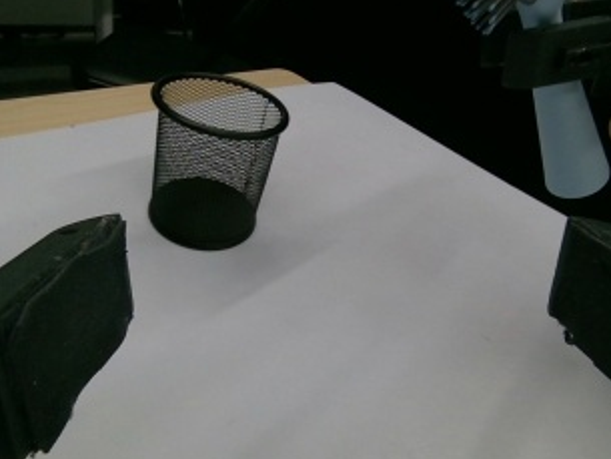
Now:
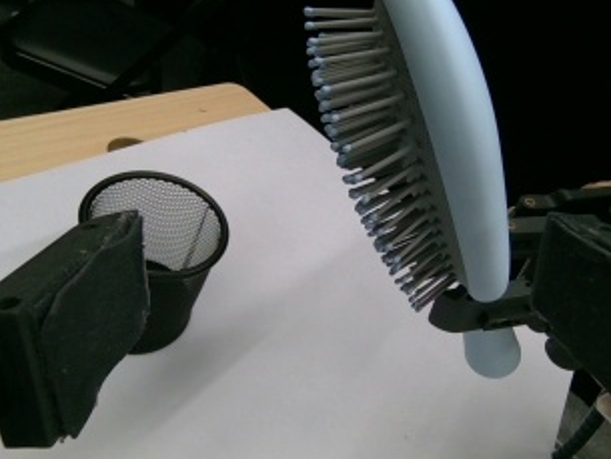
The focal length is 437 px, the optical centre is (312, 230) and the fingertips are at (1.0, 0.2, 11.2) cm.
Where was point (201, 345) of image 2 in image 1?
[266, 248]
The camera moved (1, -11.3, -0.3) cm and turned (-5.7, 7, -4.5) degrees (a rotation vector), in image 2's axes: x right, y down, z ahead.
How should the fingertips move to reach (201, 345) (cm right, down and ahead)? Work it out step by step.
In image 1: (266, 248)
Lens distortion: small
With the camera's turn undone = (266, 248) rotated by (5.7, -7, 4.5) degrees = (211, 199)
Parallax in y = 199 - 345 = -146 px
Pixels from centre = 199 - 230 = -31 px
Depth = (focal length * move down - pixels from centre * move ahead) / parallax = (437 * (-11.3) - (-31) * (-0.3)) / (-146) = (-4938.1 - 9.3) / (-146) = -4947.4 / (-146) = 33.9 cm
Right of the camera = (x - centre x) * depth / focal length = (201 - 312) * 33.9 / 437 = -8.6 cm
Down from the camera = (y - centre y) * depth / focal length = (345 - 230) * 33.9 / 437 = 8.9 cm
Offset = (right, down, depth) - fingertips = (-8.6, 8.9, 33.9) - (1.0, 0.2, 11.2) = (-9.6, 8.7, 22.7) cm
Between the fingers? no
